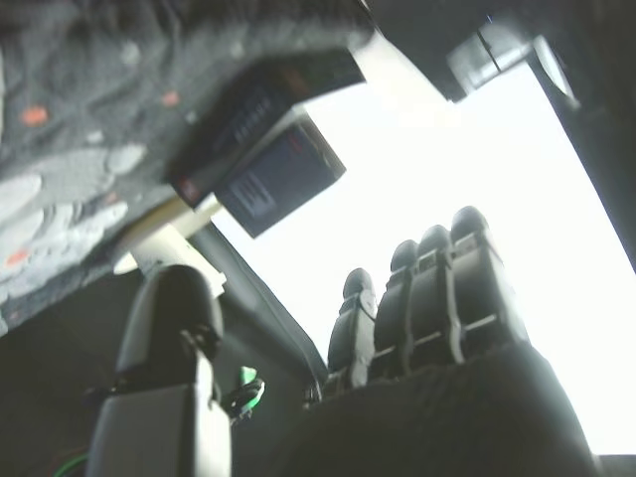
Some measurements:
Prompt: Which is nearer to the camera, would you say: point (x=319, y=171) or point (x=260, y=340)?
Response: point (x=319, y=171)

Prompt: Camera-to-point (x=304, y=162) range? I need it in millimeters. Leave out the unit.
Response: 245

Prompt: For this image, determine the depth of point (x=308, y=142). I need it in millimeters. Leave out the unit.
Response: 238

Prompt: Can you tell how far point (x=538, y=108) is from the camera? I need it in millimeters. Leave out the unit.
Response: 329

